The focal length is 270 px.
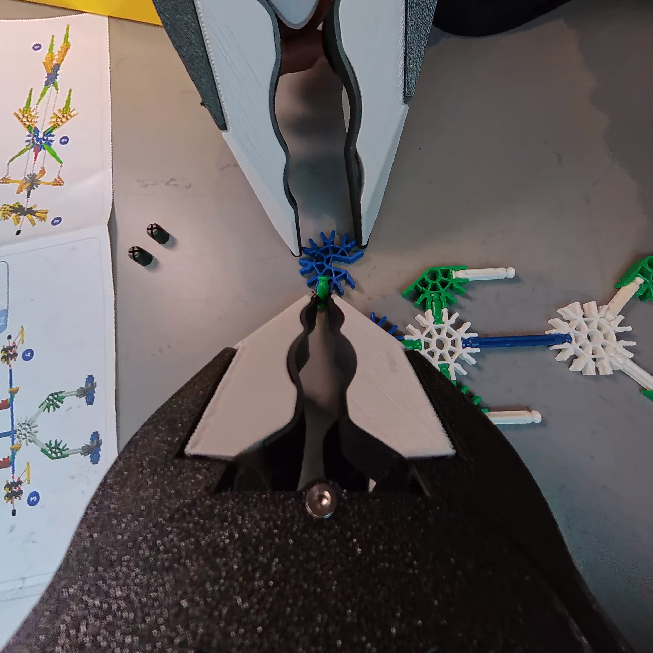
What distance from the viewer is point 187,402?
0.250 feet

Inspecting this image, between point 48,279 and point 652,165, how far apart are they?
0.369 metres

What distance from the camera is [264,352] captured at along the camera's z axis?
3.75 inches

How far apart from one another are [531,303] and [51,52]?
0.373 metres

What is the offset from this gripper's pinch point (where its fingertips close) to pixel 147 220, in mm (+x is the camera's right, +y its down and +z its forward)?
(-113, -52, 20)

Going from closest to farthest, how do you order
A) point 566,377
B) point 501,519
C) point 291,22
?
point 501,519 → point 291,22 → point 566,377

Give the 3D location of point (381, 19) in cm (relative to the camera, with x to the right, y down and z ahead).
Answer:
(2.0, -11.1, 9.9)

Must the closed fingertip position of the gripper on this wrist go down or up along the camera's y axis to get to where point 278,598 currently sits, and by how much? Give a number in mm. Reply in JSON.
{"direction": "down", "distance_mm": 55}

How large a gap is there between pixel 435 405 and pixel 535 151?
18.7cm

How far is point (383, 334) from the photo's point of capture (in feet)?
0.345

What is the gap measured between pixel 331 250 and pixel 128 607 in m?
0.150

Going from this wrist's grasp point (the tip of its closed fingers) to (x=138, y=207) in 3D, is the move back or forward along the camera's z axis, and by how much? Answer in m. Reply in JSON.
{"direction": "forward", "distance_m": 0.022}

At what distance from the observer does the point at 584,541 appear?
0.127 meters

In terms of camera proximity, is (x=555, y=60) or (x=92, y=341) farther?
(x=555, y=60)

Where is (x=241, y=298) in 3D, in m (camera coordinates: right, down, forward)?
(-0.050, -0.016, 0.160)

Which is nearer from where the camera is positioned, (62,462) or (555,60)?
(62,462)

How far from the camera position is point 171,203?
0.175 m

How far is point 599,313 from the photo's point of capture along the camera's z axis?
14.1 centimetres

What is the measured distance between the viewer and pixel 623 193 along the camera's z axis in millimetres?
160

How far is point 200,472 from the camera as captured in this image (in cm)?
6.0

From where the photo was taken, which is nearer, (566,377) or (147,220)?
(566,377)

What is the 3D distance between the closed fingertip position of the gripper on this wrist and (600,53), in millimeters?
245

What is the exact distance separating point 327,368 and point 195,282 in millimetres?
94

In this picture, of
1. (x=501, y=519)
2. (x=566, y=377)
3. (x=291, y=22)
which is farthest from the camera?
(x=566, y=377)

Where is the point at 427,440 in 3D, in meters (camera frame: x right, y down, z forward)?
(0.025, 0.028, 0.067)

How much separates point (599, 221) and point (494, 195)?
0.195 ft

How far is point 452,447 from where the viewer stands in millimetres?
66
